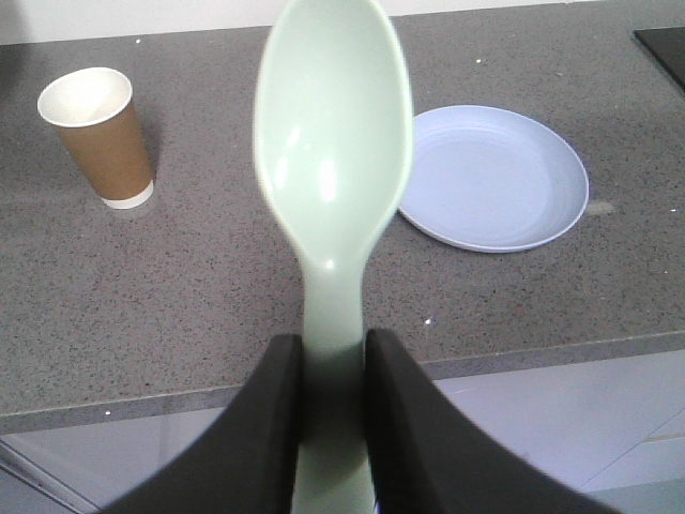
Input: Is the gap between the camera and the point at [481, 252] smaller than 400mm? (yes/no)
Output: No.
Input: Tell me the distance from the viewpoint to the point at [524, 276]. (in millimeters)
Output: 523mm.
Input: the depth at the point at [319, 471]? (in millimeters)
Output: 112mm.
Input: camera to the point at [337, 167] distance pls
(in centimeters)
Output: 13.6cm.
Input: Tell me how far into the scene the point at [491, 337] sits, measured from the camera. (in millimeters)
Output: 482mm.
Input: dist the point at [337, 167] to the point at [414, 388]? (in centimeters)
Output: 6.4cm.
